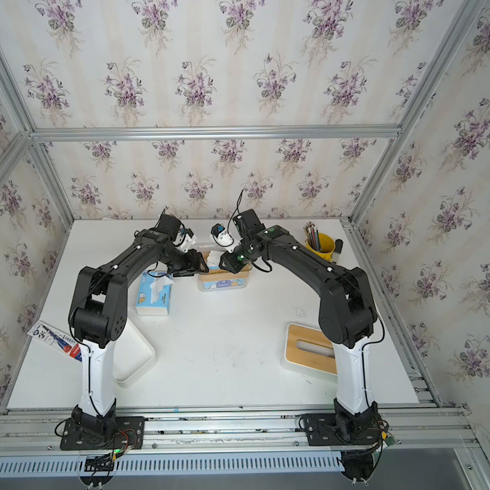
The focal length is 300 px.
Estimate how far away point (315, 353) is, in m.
0.840
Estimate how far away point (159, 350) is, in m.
0.895
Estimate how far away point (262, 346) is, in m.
0.898
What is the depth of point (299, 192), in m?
1.190
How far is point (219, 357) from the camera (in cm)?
87.1
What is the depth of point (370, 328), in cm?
57.2
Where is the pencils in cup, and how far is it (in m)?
(311, 231), 0.970 m
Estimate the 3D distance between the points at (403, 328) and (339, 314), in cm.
62.8
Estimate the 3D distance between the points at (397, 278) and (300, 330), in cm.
45.2
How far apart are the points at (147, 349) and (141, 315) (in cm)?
12.2
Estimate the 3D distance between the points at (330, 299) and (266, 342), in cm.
42.3
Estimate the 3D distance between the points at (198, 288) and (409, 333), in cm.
70.3
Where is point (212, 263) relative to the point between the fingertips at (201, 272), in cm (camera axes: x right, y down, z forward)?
3.5, -2.5, 3.8
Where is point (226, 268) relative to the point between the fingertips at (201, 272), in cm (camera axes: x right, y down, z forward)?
7.7, -1.7, -4.1
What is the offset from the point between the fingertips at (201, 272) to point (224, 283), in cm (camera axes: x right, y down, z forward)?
7.6, 4.1, 3.1
